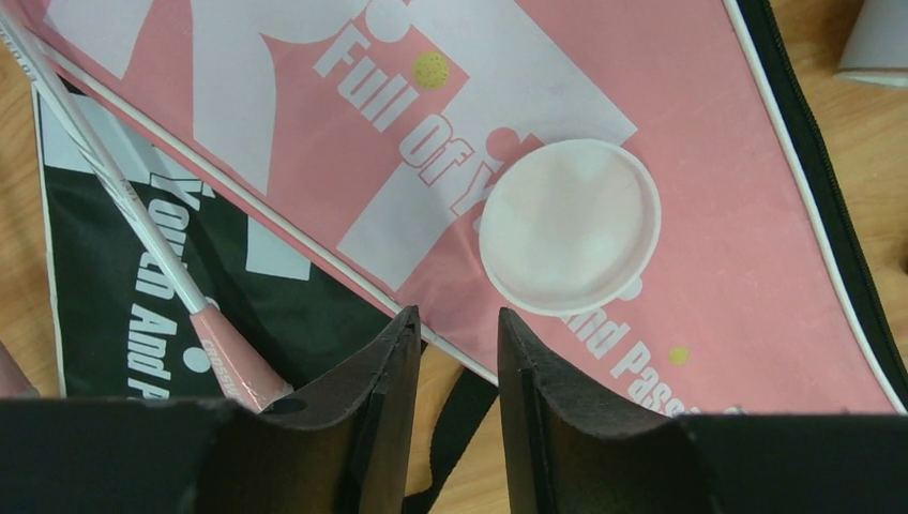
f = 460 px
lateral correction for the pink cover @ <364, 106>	left
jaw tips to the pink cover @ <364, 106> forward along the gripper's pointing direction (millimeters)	53
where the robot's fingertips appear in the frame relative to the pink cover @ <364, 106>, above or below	below
